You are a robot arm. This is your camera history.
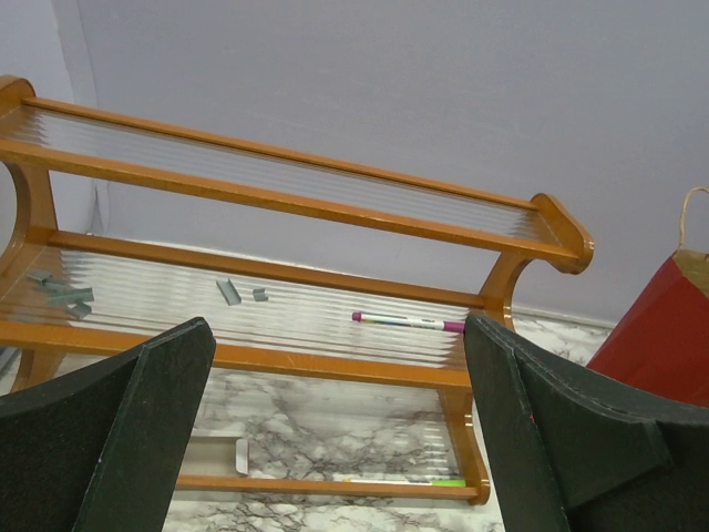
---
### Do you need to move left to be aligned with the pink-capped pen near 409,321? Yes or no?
No.

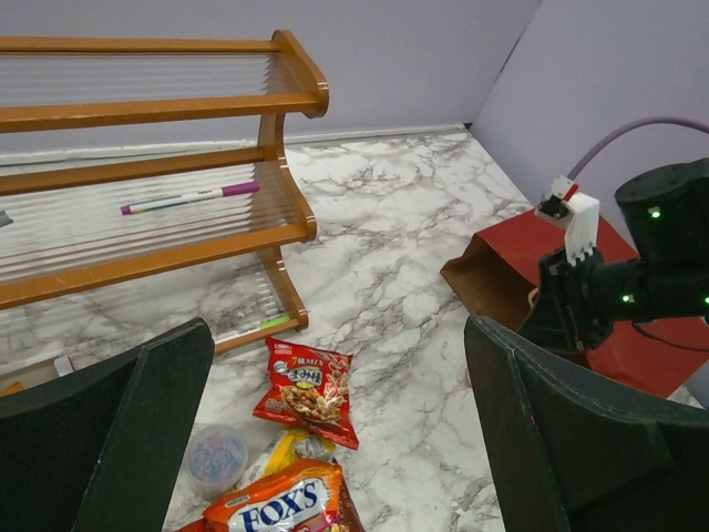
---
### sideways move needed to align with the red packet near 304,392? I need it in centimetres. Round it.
5 cm left.

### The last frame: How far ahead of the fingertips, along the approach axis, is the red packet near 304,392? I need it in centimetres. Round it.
12 cm.

